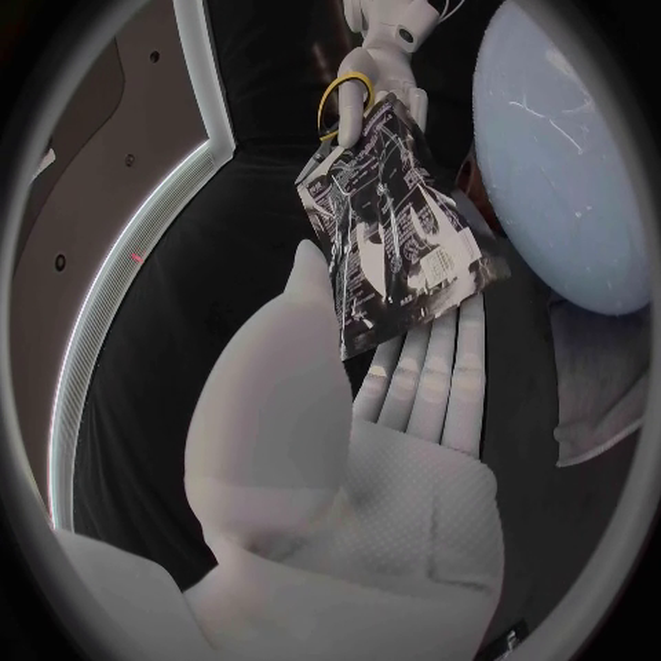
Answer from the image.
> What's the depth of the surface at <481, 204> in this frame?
22.5 cm or so.
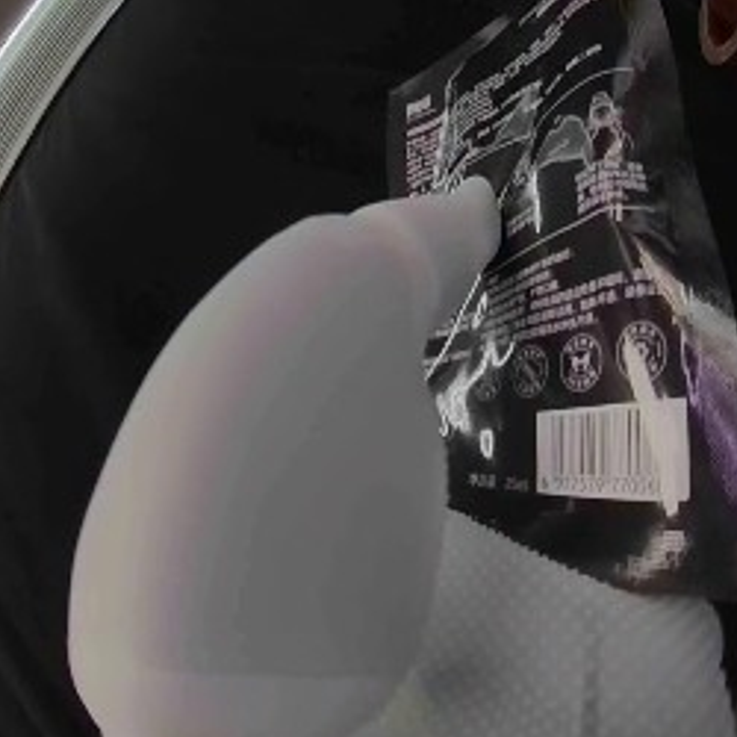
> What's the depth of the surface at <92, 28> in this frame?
93.0 cm or so.
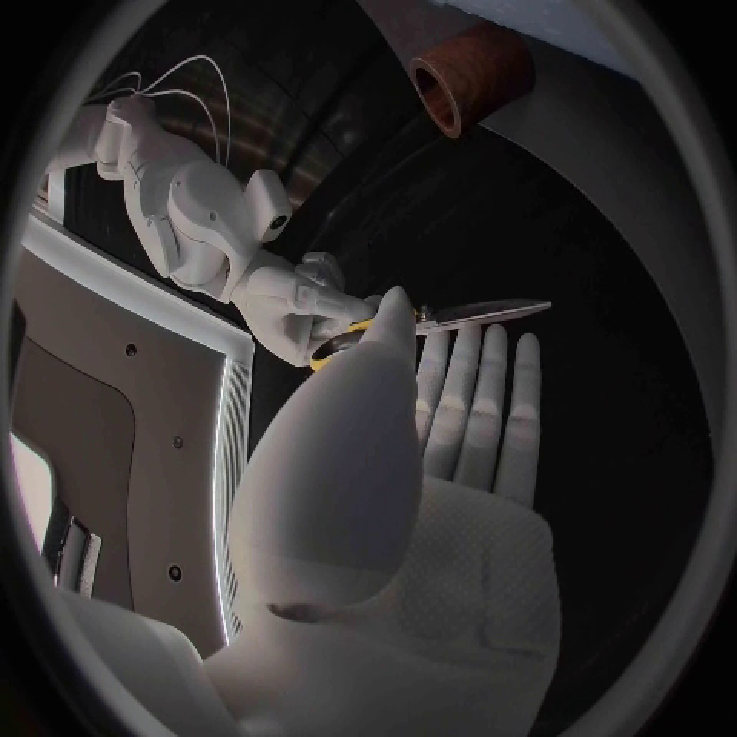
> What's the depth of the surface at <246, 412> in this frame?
130.3 cm or so.
